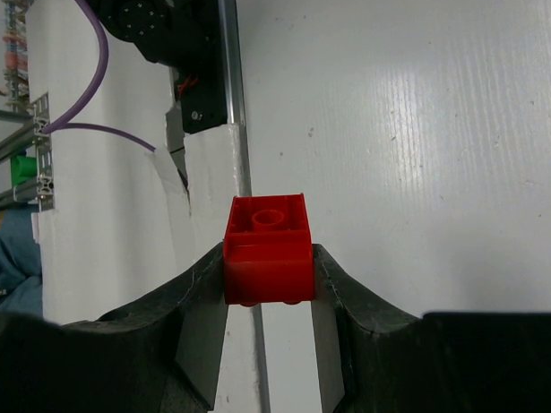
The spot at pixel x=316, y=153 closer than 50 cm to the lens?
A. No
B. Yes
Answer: B
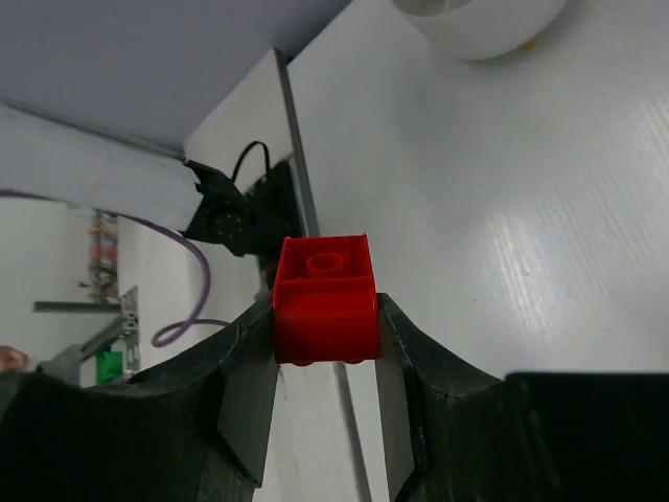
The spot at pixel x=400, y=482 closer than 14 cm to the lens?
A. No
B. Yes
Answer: B
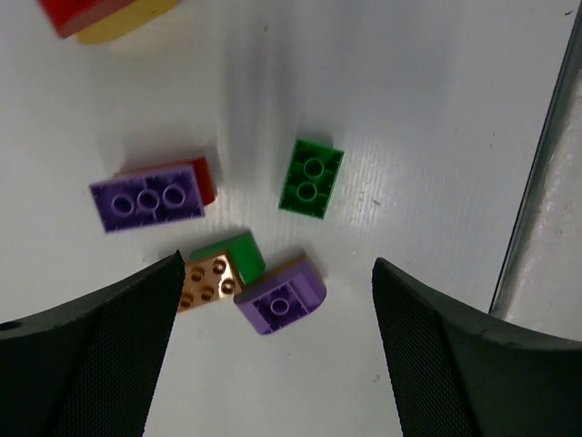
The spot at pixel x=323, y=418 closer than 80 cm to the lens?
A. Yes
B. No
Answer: A
